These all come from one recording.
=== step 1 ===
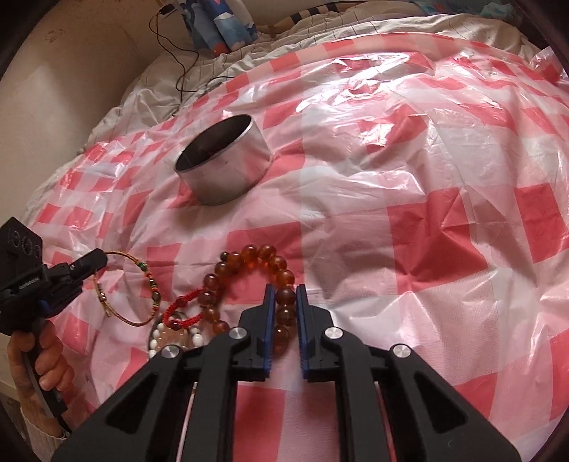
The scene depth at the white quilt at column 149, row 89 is 0.509 meters.
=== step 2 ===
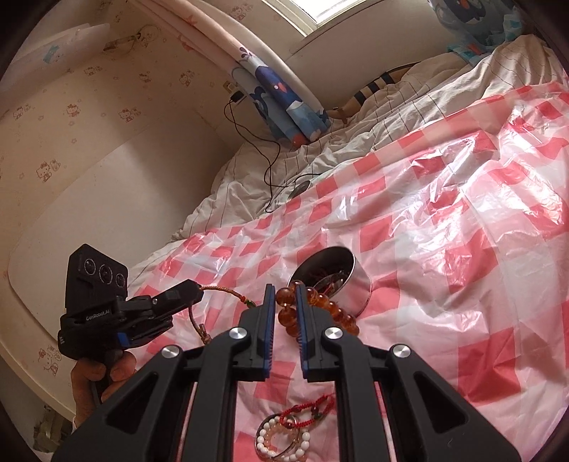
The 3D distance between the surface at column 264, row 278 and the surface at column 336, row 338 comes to 0.315 meters.
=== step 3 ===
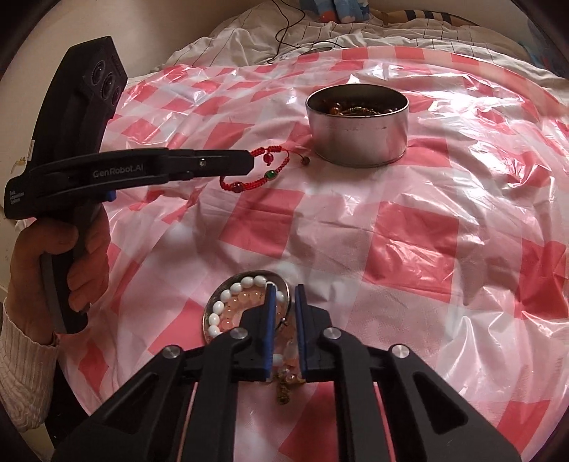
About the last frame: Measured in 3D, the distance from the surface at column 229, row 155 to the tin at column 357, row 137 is 0.098 meters.
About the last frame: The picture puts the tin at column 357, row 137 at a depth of 0.152 meters.
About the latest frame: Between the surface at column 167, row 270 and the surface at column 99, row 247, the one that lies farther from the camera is the surface at column 167, row 270.
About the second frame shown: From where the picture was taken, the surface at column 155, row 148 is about 0.875 meters away.
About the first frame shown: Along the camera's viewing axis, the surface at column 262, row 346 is 0.075 meters out.
